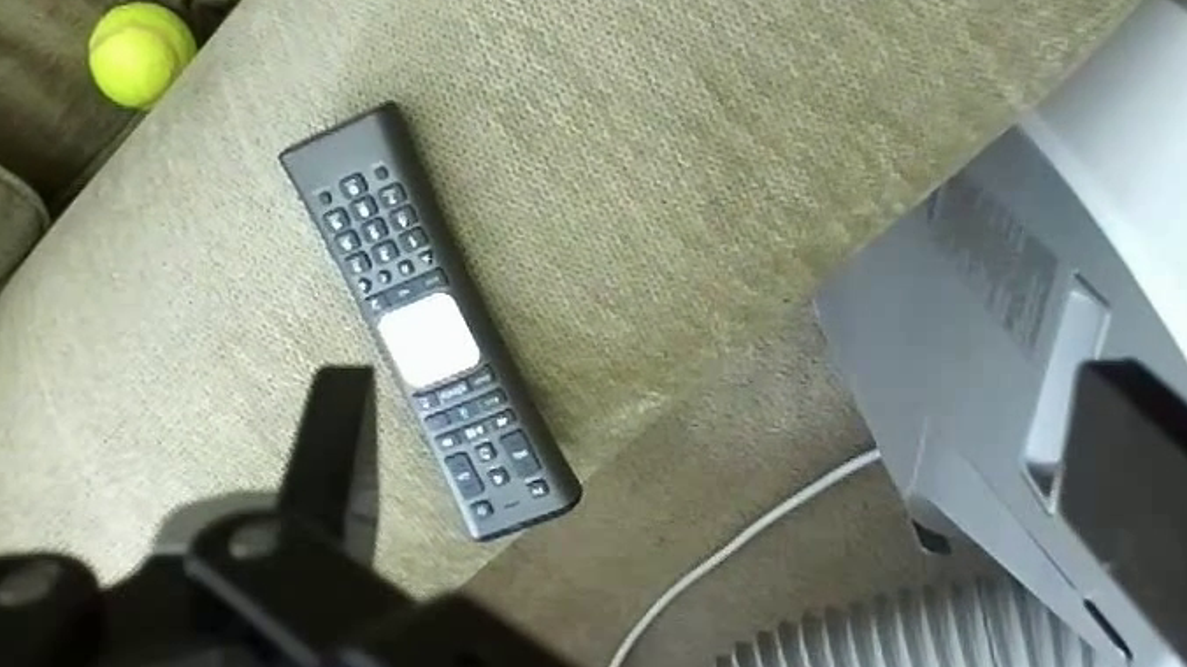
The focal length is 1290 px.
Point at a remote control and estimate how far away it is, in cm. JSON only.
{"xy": [357, 169], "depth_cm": 50.7}
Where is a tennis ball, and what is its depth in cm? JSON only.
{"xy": [137, 43], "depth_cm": 73.2}
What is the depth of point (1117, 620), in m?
0.55
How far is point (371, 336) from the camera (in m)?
0.55
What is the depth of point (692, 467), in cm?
130.3
